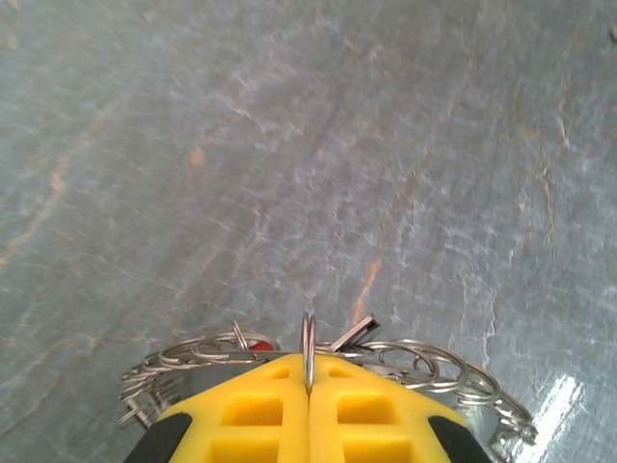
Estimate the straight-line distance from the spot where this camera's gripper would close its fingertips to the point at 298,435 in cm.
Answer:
3.4

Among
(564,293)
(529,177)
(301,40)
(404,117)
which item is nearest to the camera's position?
(564,293)

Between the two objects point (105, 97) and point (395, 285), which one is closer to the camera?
point (395, 285)

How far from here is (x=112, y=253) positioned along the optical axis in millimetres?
273

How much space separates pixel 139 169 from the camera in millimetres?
309

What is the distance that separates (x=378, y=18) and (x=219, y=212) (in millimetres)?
276

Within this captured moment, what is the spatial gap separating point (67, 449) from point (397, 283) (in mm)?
224

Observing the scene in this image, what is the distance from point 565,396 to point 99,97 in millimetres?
429

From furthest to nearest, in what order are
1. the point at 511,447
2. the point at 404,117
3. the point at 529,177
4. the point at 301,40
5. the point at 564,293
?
the point at 301,40, the point at 404,117, the point at 529,177, the point at 564,293, the point at 511,447

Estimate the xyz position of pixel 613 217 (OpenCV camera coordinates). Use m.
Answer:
(0.233, -0.011, 0.282)

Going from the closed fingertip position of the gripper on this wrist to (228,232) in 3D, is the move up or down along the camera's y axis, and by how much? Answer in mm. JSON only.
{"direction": "up", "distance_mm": 34}

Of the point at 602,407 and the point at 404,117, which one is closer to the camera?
the point at 602,407

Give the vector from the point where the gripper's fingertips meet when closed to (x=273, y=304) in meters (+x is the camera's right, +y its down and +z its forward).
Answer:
(-0.022, 0.013, 0.161)

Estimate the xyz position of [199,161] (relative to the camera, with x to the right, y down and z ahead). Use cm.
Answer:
(-8.6, -5.8, 31.1)

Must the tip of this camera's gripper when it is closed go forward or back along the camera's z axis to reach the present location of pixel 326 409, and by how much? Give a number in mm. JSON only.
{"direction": "back", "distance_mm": 27}

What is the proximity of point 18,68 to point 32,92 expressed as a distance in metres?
0.04

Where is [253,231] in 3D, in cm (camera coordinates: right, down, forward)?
(-3.7, 0.0, 28.0)

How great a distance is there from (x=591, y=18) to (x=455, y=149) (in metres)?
0.24

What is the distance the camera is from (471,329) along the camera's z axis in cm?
24.5

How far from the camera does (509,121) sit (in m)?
0.33

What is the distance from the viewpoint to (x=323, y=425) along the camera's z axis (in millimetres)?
61

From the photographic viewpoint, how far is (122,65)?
1.207 ft

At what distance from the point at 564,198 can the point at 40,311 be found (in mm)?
390

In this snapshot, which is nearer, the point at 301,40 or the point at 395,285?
the point at 395,285

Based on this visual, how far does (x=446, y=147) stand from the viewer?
0.32 metres

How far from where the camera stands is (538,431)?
21.3 cm

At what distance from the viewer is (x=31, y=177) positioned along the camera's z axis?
30.6 cm
